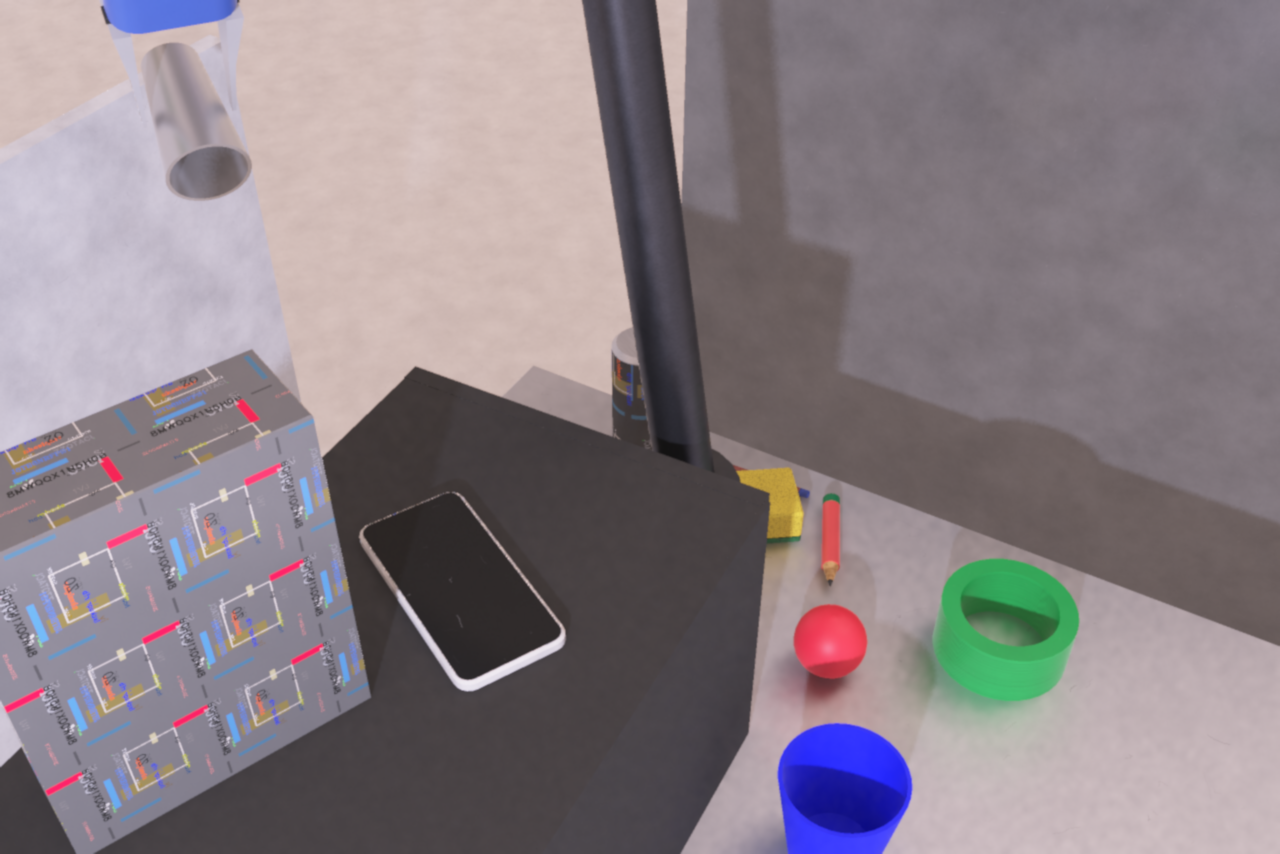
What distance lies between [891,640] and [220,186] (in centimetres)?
64.6

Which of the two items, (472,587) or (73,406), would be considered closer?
(472,587)

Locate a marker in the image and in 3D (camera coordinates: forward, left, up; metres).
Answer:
(830,536), at (1.155, -0.162, -0.093)

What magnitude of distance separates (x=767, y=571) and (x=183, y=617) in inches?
24.01

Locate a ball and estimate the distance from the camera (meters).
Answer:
(830, 641), 1.025 meters

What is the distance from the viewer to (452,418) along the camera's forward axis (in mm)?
920

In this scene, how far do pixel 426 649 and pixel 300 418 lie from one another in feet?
0.692

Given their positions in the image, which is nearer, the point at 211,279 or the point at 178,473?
the point at 178,473

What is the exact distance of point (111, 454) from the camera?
58.9 cm

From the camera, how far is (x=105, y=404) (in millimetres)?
1345

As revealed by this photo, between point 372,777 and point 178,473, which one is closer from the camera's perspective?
point 178,473

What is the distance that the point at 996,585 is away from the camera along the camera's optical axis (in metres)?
1.092

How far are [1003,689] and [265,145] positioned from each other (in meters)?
2.486

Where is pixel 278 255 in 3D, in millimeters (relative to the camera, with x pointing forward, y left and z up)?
(2760, 733, 348)

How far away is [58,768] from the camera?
628mm

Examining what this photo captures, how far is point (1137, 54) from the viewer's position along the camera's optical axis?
3.943 feet

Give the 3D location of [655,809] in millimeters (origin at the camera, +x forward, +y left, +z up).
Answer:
(846, -10, -238)

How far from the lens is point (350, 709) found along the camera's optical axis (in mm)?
740

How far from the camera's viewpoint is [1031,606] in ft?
3.580
